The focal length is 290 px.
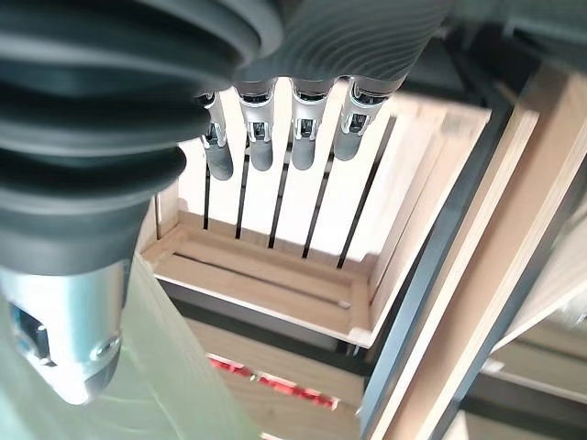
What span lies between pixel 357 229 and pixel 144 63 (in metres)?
0.549

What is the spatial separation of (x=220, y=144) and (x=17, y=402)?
0.184m

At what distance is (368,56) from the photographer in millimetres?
83

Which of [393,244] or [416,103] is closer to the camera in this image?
[416,103]

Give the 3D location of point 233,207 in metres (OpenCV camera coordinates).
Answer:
(-0.100, -0.060, 0.624)

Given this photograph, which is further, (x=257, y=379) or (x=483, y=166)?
(x=257, y=379)

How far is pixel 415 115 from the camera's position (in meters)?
0.332

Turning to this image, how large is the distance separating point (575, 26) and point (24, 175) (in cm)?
15.2

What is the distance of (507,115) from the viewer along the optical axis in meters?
0.335

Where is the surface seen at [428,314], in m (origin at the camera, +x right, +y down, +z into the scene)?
(0.216, 0.116, 0.429)

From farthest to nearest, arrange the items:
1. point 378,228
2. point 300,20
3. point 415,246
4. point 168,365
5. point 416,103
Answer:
point 378,228 → point 415,246 → point 416,103 → point 168,365 → point 300,20

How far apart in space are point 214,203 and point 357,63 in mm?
570

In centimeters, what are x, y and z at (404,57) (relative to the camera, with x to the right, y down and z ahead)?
(3.6, -5.1, 8.5)

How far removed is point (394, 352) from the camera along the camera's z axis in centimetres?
48.6

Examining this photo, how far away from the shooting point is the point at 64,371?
0.069 m

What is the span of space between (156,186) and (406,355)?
50.9 centimetres

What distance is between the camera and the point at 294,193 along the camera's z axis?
56.6 cm

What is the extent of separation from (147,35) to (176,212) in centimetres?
62.1

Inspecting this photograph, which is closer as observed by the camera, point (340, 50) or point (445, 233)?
point (340, 50)

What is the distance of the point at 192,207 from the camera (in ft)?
2.101

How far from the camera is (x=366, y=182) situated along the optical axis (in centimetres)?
51.4

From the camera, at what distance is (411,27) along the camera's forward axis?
73 millimetres

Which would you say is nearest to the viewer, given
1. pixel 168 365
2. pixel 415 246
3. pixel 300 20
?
pixel 300 20
